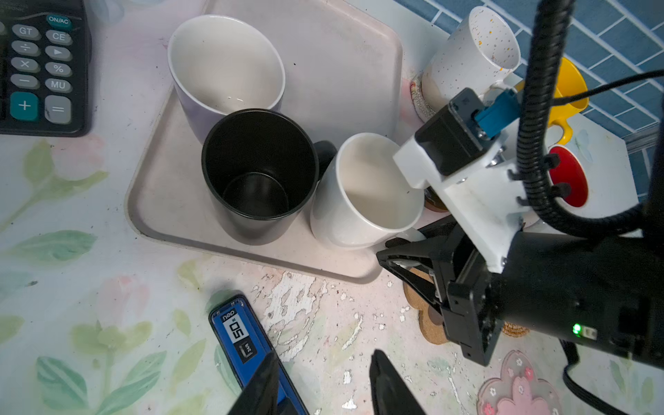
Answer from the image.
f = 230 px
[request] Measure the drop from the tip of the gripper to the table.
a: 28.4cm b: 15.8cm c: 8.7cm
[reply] b
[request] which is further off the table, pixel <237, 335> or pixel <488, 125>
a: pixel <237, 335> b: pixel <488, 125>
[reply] b
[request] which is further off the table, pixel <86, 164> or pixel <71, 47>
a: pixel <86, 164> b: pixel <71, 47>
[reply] b
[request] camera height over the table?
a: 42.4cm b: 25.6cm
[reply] b
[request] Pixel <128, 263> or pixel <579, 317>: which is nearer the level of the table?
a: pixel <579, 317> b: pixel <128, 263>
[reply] b
